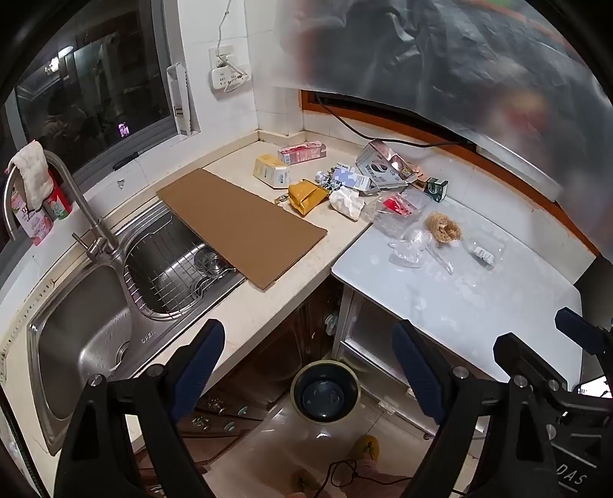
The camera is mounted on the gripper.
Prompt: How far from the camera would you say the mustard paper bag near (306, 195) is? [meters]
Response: Approximately 0.452m.

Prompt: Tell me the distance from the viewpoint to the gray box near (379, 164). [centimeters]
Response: Approximately 55.1cm.

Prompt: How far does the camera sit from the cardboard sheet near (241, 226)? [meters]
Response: Approximately 0.445m.

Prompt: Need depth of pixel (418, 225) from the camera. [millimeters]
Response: Approximately 444mm.

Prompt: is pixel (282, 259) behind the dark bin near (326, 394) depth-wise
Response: No.

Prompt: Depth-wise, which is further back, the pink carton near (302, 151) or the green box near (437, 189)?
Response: The pink carton.

